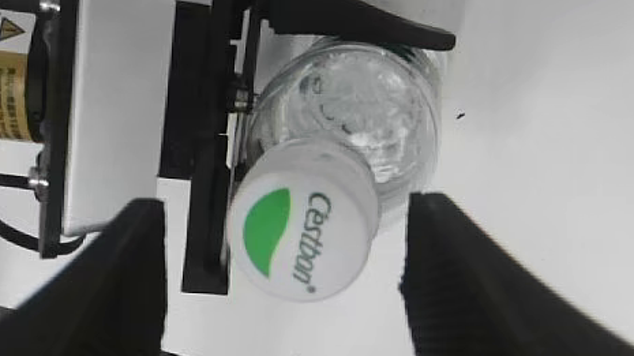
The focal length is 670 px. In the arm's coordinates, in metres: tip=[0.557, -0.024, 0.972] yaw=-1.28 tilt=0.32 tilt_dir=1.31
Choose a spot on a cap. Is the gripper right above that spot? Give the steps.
Cap: at (303, 221)
Spot straight below the gripper: (309, 205)
Error right in the image: about -0.001 m
Error up in the image: about -0.004 m
Image right, in the arm's axes = (cos(yaw), sin(yaw)) = (cos(-1.28), sin(-1.28)) = (0.287, -0.958)
Image up, in the arm's axes = (-sin(yaw), cos(yaw)) = (0.958, 0.287)
Move = error right * image right + error up * image up = -0.001 * (0.287, -0.958) + (-0.004) * (0.958, 0.287) = (-0.004, 0.000) m
New position = tip + move = (0.557, -0.024) + (-0.004, 0.000) = (0.553, -0.024) m
Length of the move = sqrt((-0.004)^2 + 0.000^2) = 0.004 m
Lined up (within 0.02 m)? 0.004 < 0.02, so yes
